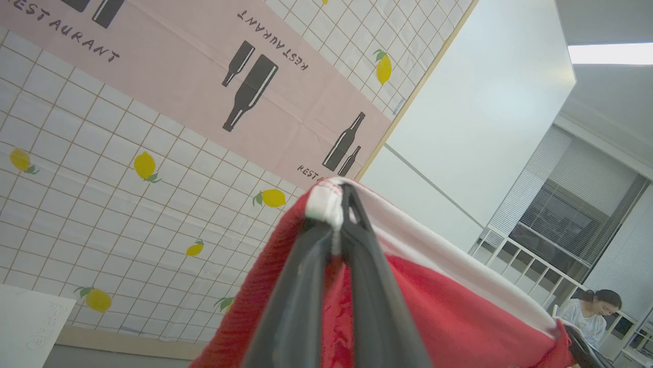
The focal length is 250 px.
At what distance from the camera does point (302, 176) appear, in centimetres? I'd estimate 67.9 cm.
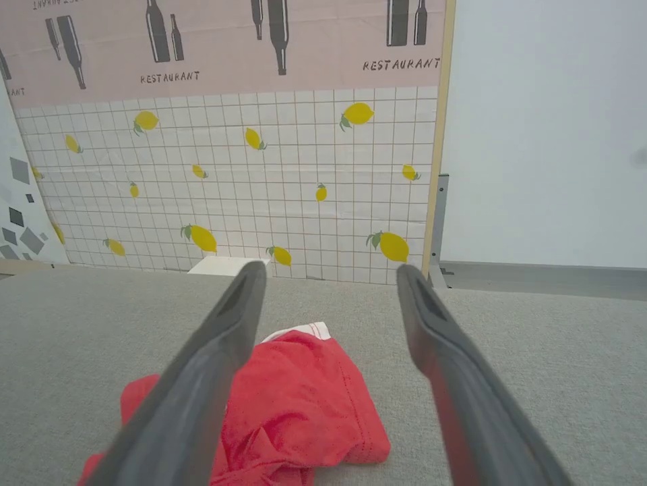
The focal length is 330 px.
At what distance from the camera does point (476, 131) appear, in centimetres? I'd estimate 94.5 cm.
